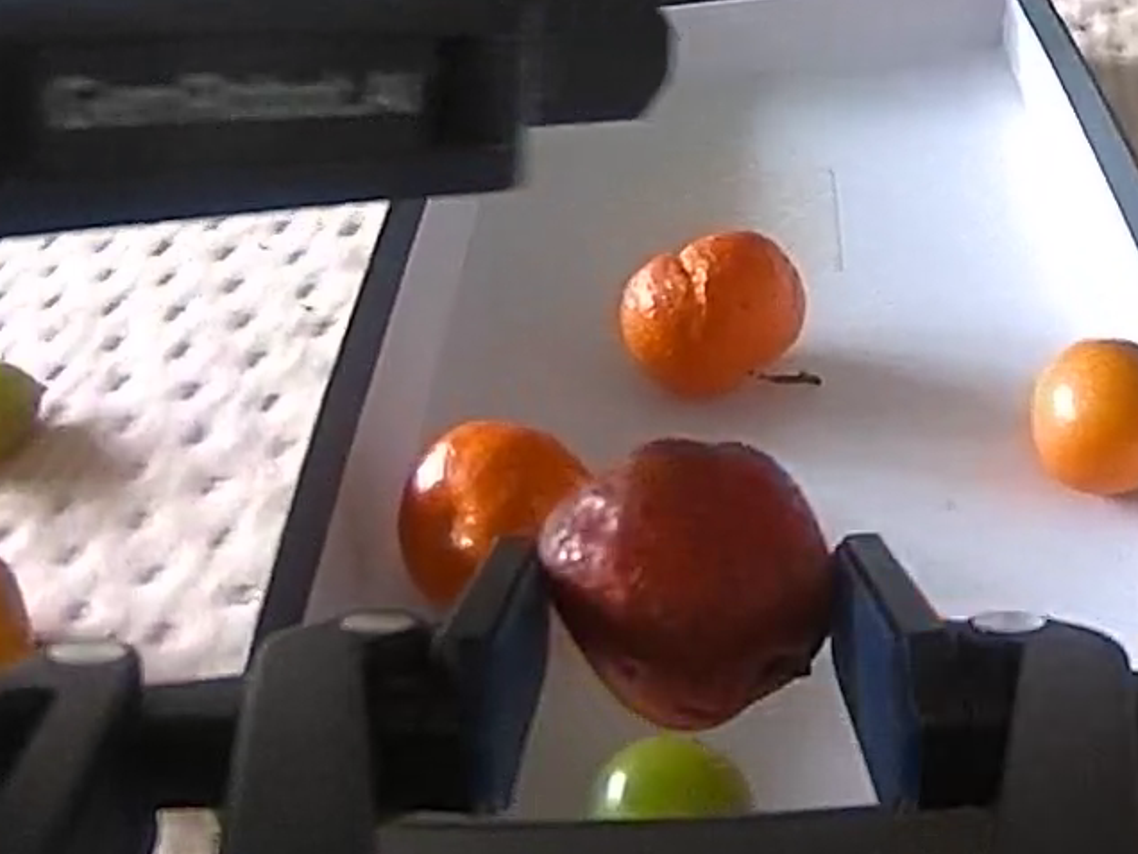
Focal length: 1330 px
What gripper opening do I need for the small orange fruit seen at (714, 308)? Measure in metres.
0.040
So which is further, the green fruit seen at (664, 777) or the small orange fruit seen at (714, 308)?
small orange fruit
